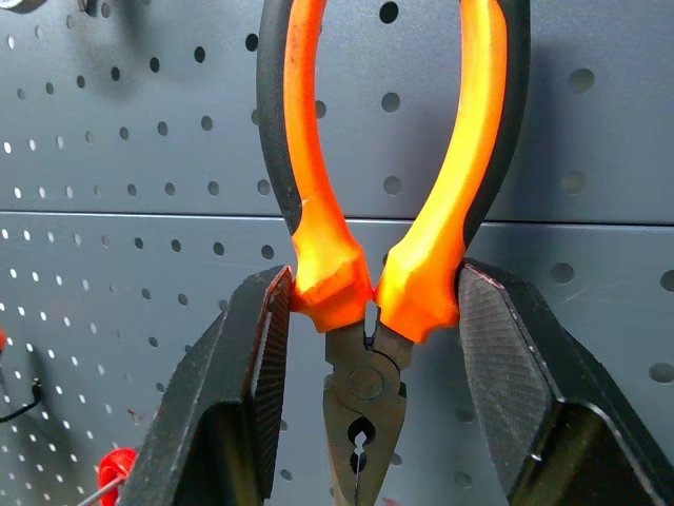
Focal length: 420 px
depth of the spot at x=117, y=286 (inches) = 8.2
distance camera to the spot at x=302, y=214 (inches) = 3.4
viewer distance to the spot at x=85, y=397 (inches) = 9.7
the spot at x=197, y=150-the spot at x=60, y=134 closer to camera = spot at x=197, y=150
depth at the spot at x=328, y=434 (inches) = 3.9
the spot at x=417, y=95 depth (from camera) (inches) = 4.9
